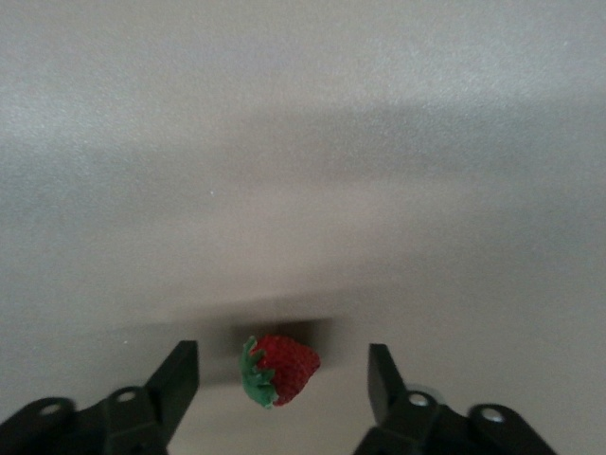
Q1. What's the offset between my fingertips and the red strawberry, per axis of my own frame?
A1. 0 cm to the left, 1 cm up and 1 cm back.

